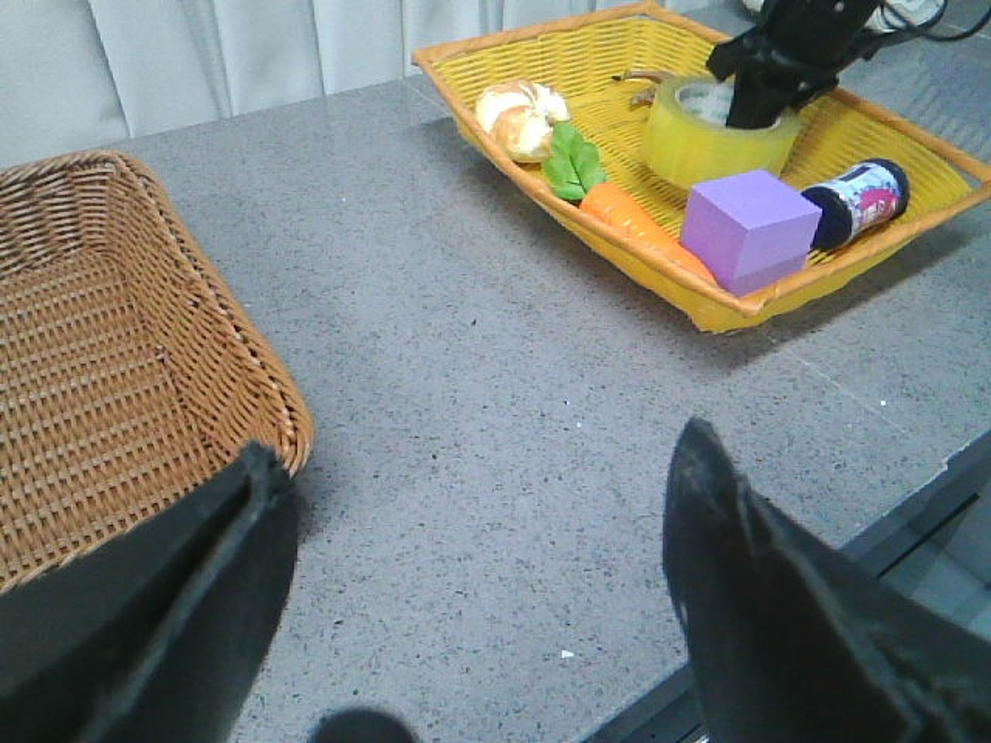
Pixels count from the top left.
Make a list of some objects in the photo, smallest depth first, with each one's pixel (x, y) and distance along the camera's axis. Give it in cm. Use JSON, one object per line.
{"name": "brown wicker basket", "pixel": [132, 375], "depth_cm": 43.9}
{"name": "purple box", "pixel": [753, 229], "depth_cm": 46.5}
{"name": "orange carrot", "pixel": [607, 202], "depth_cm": 53.8}
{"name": "dark bottle", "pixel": [874, 191], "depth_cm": 54.0}
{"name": "garlic bulb", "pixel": [521, 116], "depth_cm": 60.9}
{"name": "yellow basket", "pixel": [579, 56], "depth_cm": 72.8}

